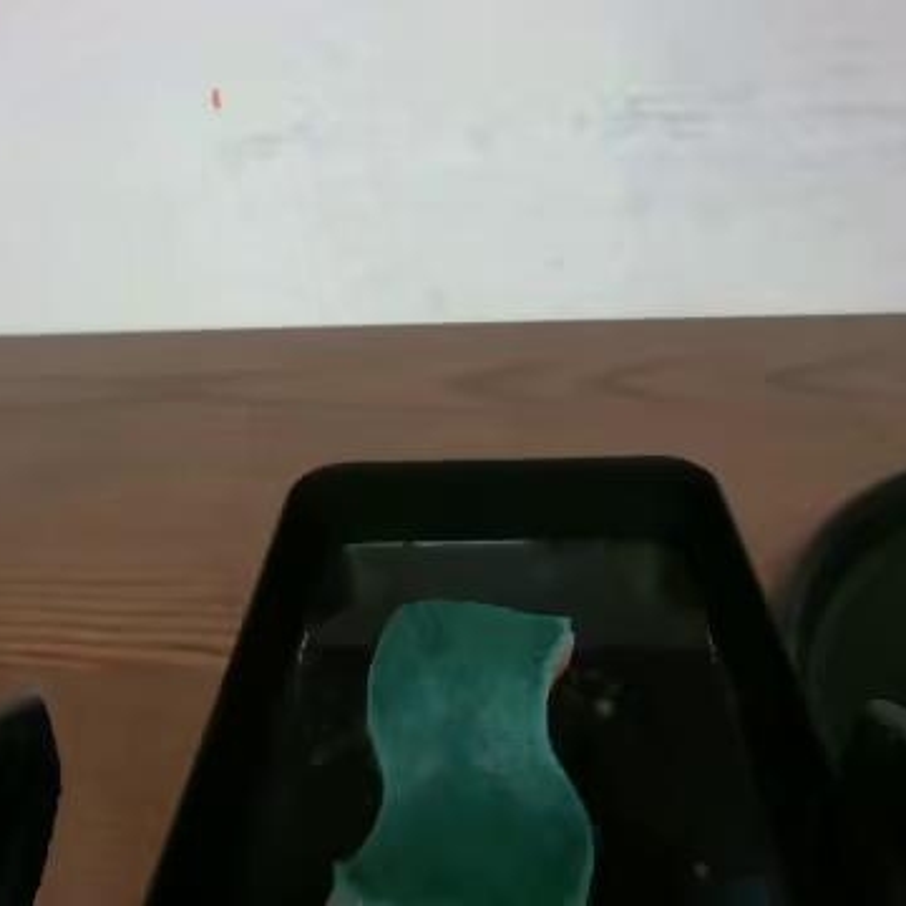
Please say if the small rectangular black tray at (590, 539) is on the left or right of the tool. right
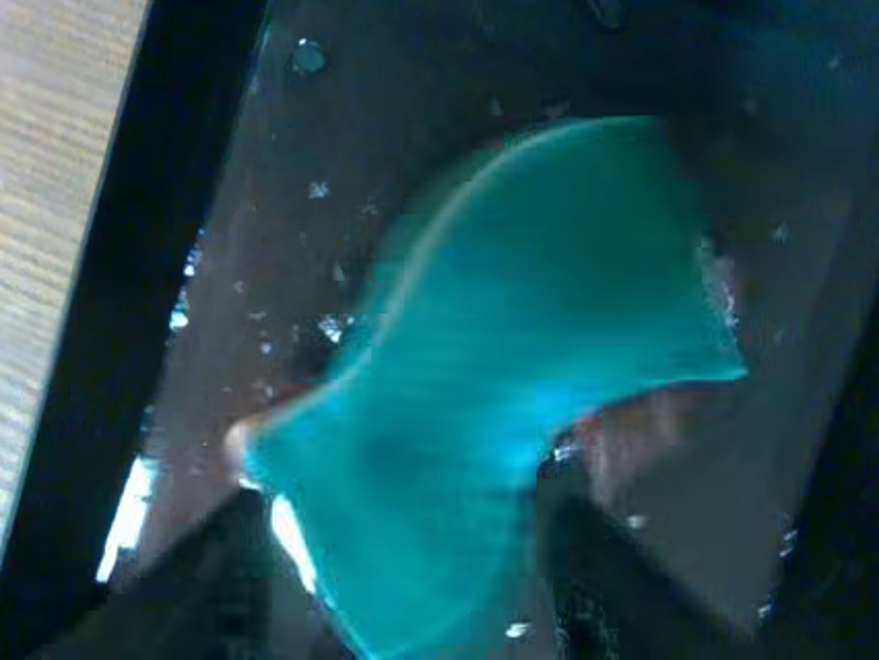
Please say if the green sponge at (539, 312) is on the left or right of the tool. right
